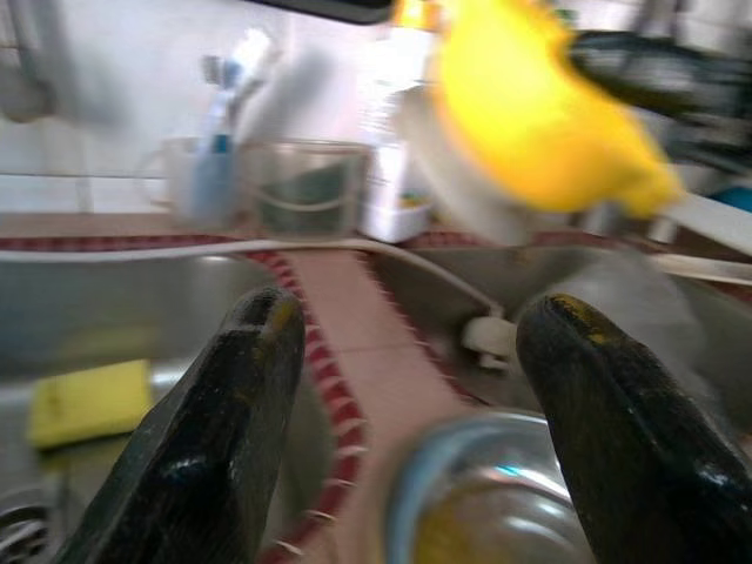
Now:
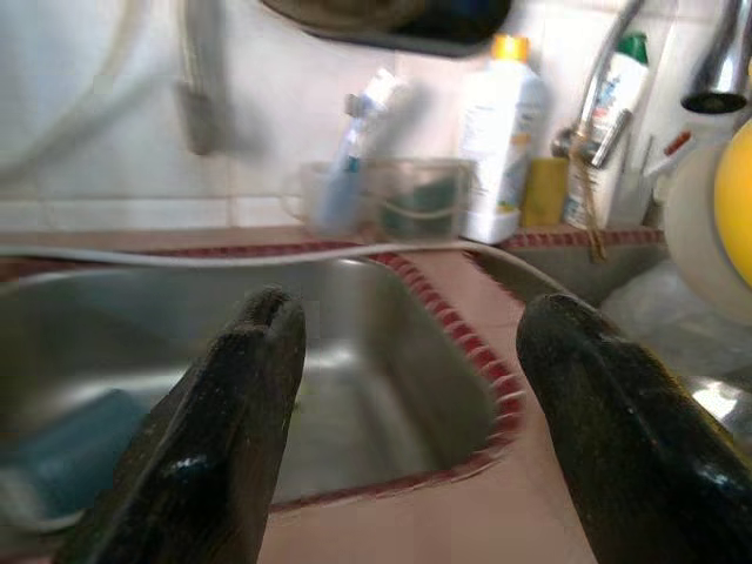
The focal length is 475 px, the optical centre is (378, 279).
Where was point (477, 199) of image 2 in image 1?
[376, 190]
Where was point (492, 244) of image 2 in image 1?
[393, 243]
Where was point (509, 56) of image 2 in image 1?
[413, 23]
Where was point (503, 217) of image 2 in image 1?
[407, 213]
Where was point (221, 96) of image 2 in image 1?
[54, 50]
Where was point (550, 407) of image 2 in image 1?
on the gripper
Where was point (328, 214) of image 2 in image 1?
[196, 202]
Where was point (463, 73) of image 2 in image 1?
[365, 42]
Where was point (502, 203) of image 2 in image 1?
[405, 196]
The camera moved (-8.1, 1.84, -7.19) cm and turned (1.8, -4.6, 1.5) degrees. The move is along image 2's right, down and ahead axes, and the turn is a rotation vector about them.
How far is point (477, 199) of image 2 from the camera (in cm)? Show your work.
In image 1: (376, 190)
Lens distortion: small
Without the rotation = (376, 190) rotated by (-1.8, 4.6, -1.5) degrees = (412, 205)
Disparity in x = 412 - 477 = -65 px
Pixels from centre = 412 - 378 = 34 px
Depth = (focal length × move right - pixels from centre × move ahead) / disparity = (475 × (-8.1) - 34 × (-7.19)) / (-65) = (-3847.5 - (-244.46)) / (-65) = -3603.04 / (-65) = 55.4 cm
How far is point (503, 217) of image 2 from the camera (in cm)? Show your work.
In image 1: (407, 213)
Lens distortion: small
Without the rotation = (407, 213) rotated by (-1.8, 4.6, -1.5) degrees = (444, 226)
Disparity in x = 444 - 503 = -59 px
Pixels from centre = 444 - 378 = 66 px
Depth = (focal length × move right - pixels from centre × move ahead) / disparity = (475 × (-8.1) - 66 × (-7.19)) / (-59) = (-3847.5 - (-474.54)) / (-59) = -3372.96 / (-59) = 57.2 cm
